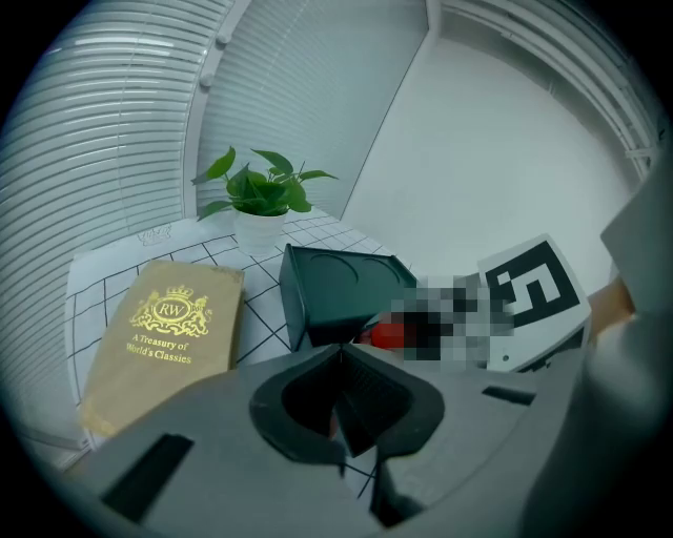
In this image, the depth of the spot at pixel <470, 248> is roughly 833mm.
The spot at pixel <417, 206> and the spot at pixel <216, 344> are 1133mm apart.
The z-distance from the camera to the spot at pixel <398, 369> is 66mm.
